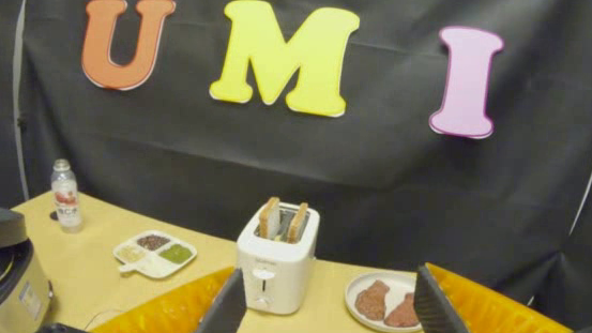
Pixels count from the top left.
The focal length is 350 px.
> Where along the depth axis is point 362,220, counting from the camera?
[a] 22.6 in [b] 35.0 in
b
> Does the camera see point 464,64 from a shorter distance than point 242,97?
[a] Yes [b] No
a
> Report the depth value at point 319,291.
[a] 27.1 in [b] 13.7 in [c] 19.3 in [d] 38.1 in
a
